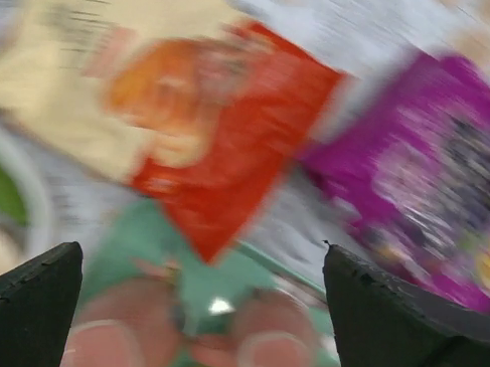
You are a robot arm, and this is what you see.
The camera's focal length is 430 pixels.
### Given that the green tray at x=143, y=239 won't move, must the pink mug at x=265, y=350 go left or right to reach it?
left

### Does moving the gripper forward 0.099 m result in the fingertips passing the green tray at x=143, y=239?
No.

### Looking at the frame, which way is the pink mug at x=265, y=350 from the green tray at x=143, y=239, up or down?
down

